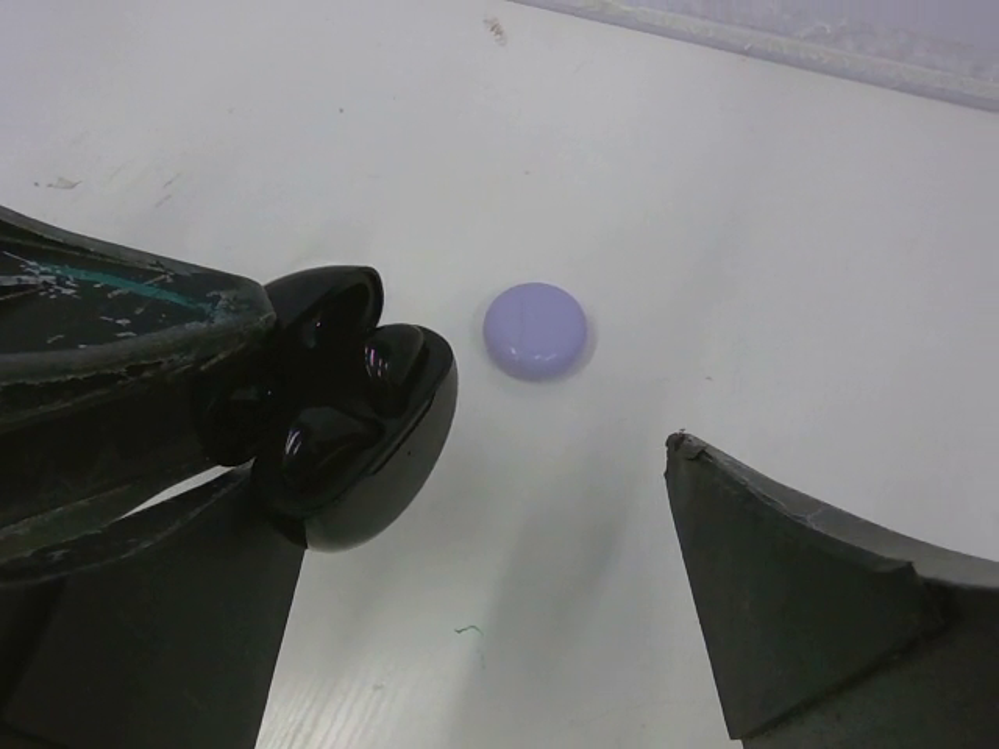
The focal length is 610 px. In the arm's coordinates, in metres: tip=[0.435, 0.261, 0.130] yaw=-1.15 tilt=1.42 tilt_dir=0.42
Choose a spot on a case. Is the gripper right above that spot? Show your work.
Case: pixel (367, 468)
Spot straight below the gripper: (501, 560)
Error right in the image ~ -0.020 m
Error up in the image ~ -0.021 m (measured parallel to the ground, though from here the point appears above the landing spot)
Image right, in the arm's axes = (cos(yaw), sin(yaw)) = (cos(-1.15), sin(-1.15)) = (0.408, -0.913)
Image up, in the arm's axes = (-sin(yaw), cos(yaw)) = (0.913, 0.408)
Move = error right * image right + error up * image up = -0.020 * (0.408, -0.913) + (-0.021) * (0.913, 0.408) = (-0.027, 0.010) m
Target = tip + move = (0.435, 0.261) + (-0.027, 0.010) = (0.408, 0.271) m
Length of the move = sqrt((-0.027)**2 + 0.010**2) = 0.029 m
Lined up (within 0.02 m)? 0.029 >= 0.02, so no
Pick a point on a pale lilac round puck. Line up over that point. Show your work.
Pale lilac round puck: pixel (536, 330)
Spot straight below the gripper: (501, 560)
Error right in the image ~ 0.017 m
Error up in the image ~ 0.100 m
Image right, in the arm's axes = (cos(yaw), sin(yaw)) = (cos(-1.15), sin(-1.15)) = (0.408, -0.913)
Image up, in the arm's axes = (-sin(yaw), cos(yaw)) = (0.913, 0.408)
Move = error right * image right + error up * image up = 0.017 * (0.408, -0.913) + 0.100 * (0.913, 0.408) = (0.098, 0.025) m
Target = tip + move = (0.435, 0.261) + (0.098, 0.025) = (0.533, 0.286) m
Length of the move = sqrt(0.098**2 + 0.025**2) = 0.101 m
Lined up already (within 0.02 m)? 0.101 >= 0.02, so no
